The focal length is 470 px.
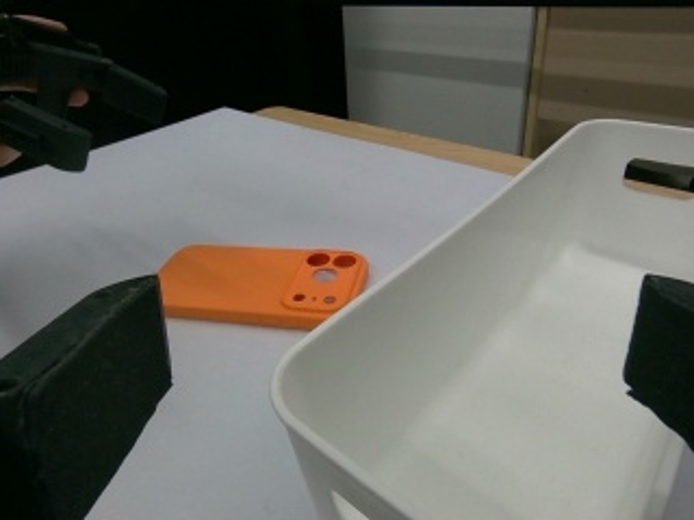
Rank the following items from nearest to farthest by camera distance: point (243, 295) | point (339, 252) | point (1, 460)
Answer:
point (1, 460), point (243, 295), point (339, 252)

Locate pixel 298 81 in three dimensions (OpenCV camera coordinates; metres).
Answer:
(-0.162, -0.598, 1.572)

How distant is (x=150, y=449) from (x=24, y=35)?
25.5cm

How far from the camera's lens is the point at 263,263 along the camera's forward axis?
0.341 metres

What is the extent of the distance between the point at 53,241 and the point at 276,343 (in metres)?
0.265

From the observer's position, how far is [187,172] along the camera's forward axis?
20.98 inches

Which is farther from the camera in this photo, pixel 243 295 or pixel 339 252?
pixel 339 252

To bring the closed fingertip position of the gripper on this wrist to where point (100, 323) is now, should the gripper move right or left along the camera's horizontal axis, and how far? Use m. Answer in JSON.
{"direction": "left", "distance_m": 0.047}

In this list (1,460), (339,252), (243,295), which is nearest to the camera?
(1,460)

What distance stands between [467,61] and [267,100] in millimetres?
655

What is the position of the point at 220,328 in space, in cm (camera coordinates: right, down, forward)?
(-8.1, 4.4, 30.3)

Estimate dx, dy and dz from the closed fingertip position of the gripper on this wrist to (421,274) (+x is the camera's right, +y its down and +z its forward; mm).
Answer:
(20, -1, 76)

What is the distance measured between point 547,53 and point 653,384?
151.6cm

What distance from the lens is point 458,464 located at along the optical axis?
207 millimetres

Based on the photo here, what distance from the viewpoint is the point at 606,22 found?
1225 millimetres

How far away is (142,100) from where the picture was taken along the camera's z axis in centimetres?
31.7

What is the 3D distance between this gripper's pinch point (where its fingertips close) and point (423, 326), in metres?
0.097

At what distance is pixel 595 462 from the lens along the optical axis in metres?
0.202

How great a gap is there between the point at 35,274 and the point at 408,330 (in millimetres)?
329

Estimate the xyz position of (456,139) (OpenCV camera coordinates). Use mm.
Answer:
(393, -432, 1684)

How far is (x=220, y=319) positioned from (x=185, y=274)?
2.21 inches

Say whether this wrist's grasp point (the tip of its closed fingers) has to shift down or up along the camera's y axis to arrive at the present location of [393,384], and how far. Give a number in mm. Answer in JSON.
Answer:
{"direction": "down", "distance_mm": 46}

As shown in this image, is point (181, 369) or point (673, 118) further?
point (673, 118)

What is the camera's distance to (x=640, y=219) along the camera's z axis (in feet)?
0.979

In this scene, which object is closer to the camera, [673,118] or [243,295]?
[243,295]

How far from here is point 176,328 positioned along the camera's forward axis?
0.307m

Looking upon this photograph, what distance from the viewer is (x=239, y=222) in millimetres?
422
